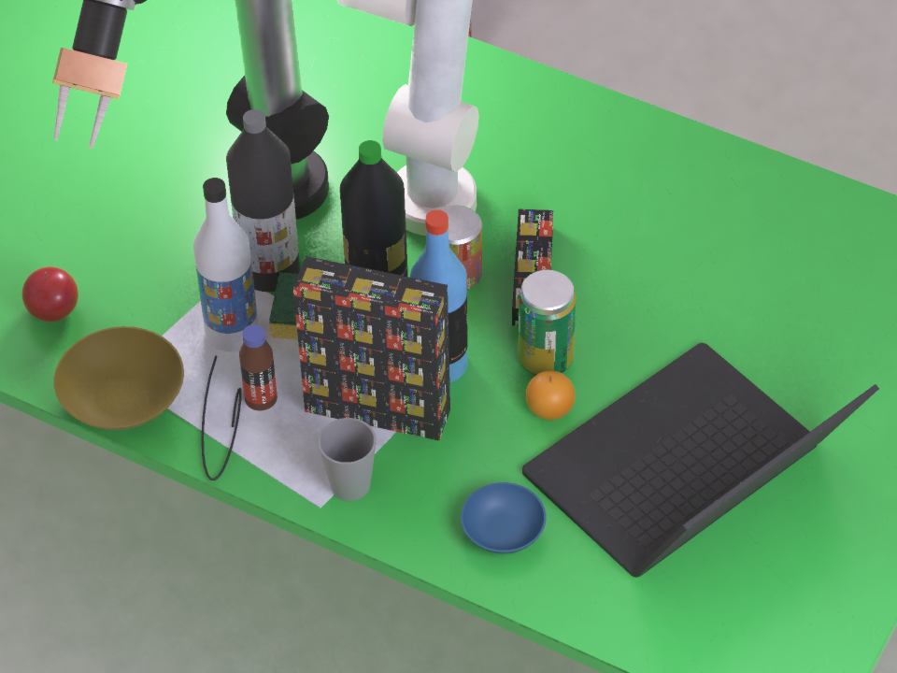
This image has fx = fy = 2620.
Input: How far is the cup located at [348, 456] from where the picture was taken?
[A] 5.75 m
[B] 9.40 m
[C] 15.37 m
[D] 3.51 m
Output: D
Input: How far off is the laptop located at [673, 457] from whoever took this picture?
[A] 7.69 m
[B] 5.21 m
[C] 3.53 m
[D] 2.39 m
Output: C
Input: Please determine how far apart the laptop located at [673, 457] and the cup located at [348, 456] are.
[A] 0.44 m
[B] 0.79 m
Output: A
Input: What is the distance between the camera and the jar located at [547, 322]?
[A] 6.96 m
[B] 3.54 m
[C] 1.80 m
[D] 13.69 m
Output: B
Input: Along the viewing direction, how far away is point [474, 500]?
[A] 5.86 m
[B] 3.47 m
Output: B
